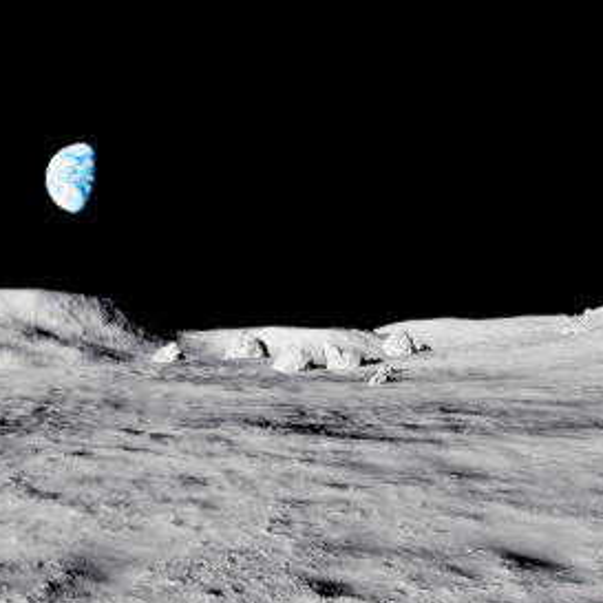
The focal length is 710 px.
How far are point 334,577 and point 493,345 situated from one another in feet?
162

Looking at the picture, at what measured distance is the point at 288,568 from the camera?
6.24 meters

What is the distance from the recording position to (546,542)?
661 cm

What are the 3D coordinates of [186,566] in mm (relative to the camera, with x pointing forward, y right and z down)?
(6482, -1097, 2520)

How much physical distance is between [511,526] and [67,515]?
214 inches

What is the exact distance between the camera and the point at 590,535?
6742 mm

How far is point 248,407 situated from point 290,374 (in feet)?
79.3

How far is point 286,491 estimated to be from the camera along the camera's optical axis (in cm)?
960

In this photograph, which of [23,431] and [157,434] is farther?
[23,431]

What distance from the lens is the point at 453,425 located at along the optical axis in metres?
16.1

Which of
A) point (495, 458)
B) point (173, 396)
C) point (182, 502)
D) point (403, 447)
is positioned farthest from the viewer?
point (173, 396)

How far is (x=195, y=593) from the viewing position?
5.75 meters

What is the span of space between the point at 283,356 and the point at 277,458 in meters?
38.6

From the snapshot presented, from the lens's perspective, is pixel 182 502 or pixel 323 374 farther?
pixel 323 374

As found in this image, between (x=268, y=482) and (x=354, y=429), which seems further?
(x=354, y=429)

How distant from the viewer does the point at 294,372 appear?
164 feet

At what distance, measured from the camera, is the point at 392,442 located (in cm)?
1368

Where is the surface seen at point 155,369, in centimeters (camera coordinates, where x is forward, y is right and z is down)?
(5455, -1078, 553)

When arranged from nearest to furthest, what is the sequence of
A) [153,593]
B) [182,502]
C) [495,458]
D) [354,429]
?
[153,593] → [182,502] → [495,458] → [354,429]

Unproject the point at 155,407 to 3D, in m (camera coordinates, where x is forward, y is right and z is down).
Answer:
(25.17, -5.05, 3.86)

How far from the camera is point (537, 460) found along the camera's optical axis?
11026mm

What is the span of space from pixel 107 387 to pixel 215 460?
28879 mm

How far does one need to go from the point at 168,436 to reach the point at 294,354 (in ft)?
113
